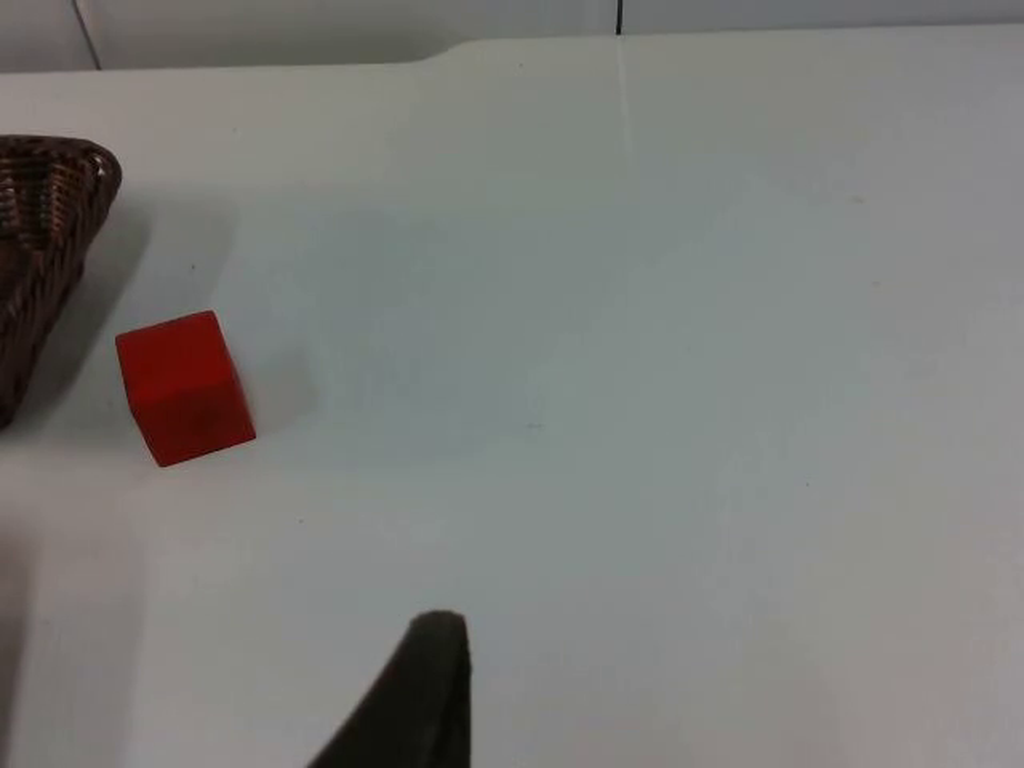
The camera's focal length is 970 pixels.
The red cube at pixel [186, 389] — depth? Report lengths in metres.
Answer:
Roughly 0.455 metres.
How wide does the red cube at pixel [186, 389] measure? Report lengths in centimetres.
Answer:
Roughly 4.9 centimetres.
